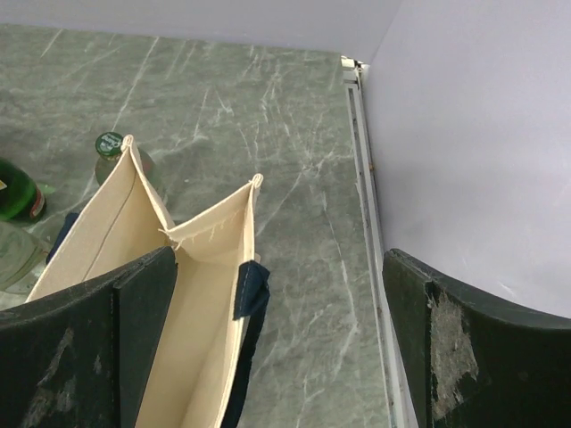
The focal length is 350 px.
If I wanted my jaws lined up with the green bottle at x=22, y=201, how far would I slide sideways? Tell me briefly. Answer: Should be 31.7 cm to the left.
How much space is there between your fingertips and the navy handle at x=252, y=298? Tell me briefly. Answer: Roughly 9.1 cm.
